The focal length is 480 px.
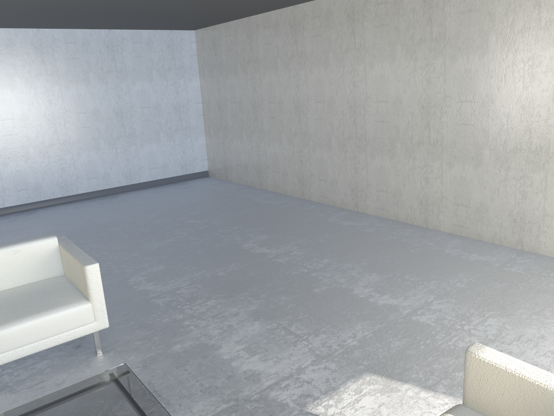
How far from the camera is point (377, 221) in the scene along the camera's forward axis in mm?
5435

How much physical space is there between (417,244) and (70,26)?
215 inches

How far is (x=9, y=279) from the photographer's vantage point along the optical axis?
319 centimetres

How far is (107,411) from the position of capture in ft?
7.22

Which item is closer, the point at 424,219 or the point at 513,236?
the point at 513,236

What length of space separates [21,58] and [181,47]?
245cm

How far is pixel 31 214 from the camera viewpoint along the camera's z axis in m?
6.76

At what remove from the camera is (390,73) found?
16.6 feet

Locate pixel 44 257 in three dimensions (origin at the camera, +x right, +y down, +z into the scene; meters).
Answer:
(-1.60, 0.34, 3.30)

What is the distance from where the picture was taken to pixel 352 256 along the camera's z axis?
174 inches

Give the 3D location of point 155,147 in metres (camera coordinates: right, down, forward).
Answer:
(-2.03, -1.00, 7.98)

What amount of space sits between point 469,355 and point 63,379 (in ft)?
7.40

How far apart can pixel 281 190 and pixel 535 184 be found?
11.9ft

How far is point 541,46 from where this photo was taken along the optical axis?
12.6 ft

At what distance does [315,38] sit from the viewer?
19.2 feet

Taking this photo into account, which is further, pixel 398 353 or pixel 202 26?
pixel 202 26

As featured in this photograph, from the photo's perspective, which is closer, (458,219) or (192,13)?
(458,219)

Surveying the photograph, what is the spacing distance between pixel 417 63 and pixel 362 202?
173 centimetres

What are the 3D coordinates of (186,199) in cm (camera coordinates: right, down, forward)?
(-133, -13, 708)

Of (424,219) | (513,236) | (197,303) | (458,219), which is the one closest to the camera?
(197,303)

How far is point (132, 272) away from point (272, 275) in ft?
4.28

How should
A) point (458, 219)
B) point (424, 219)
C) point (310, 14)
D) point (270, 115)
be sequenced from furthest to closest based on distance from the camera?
point (270, 115)
point (310, 14)
point (424, 219)
point (458, 219)

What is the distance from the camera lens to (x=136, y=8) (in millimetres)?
5535
